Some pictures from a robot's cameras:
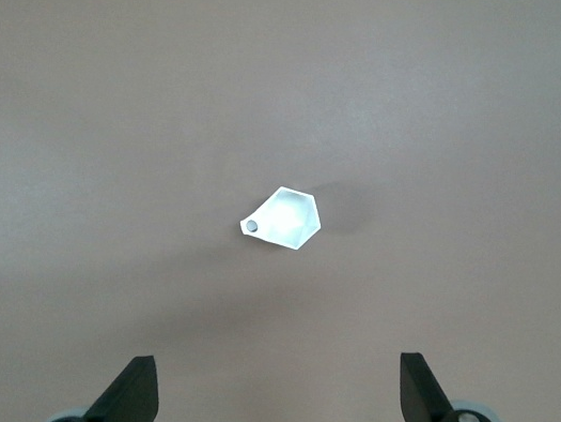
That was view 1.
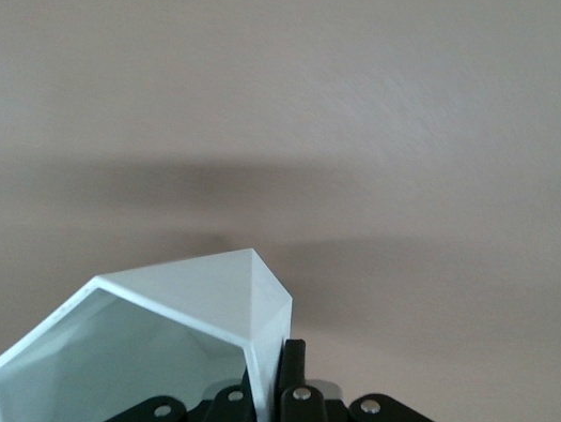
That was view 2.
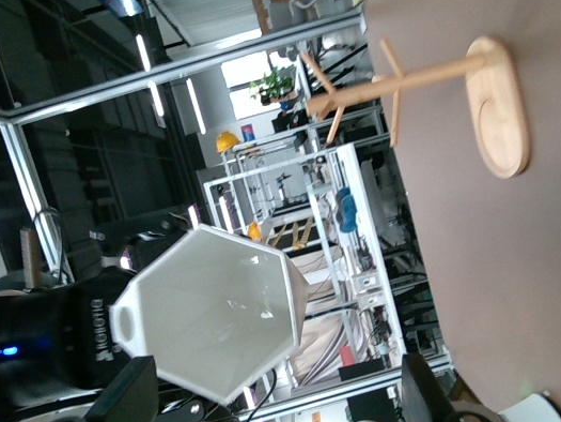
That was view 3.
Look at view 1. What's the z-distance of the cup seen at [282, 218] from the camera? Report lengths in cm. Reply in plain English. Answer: The camera sees the cup seen at [282, 218] at a depth of 64 cm.
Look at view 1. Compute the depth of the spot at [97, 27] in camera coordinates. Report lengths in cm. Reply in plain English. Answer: The spot at [97, 27] is at a depth of 64 cm.
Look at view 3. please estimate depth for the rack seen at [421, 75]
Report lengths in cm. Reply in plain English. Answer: The distance between the lens and the rack seen at [421, 75] is 61 cm.
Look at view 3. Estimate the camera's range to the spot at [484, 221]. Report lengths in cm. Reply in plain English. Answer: The spot at [484, 221] is at a depth of 80 cm.
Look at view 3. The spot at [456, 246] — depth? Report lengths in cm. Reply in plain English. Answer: From the look of it, the spot at [456, 246] is 102 cm from the camera.
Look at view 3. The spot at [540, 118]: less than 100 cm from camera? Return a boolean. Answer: True
